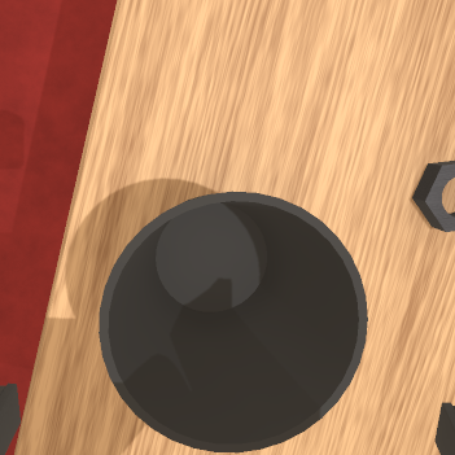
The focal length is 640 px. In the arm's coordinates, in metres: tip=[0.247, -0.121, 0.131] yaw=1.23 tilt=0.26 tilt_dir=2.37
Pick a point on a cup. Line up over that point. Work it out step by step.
Cup: at (232, 322)
Where the gripper would land: (193, 251)
Offset right in the picture: about 0.018 m
Offset up in the picture: about -0.031 m
Picture right, in the arm's axes = (cos(yaw), sin(yaw)) = (cos(1.23), sin(1.23)) = (0.334, 0.942)
Picture up, in the arm's axes = (-sin(yaw), cos(yaw)) = (-0.942, 0.334)
Move = offset right * picture right + offset up * picture up = 0.018 * (0.334, 0.942) + (-0.031) * (-0.942, 0.334) = (0.035, 0.007) m
Target = tip + move = (0.247, -0.121) + (0.035, 0.007) = (0.282, -0.114) m
Length of the move = sqrt(0.035^2 + 0.007^2) = 0.036 m
Lined up before the move (within 0.02 m)? 0.036 >= 0.02, so no
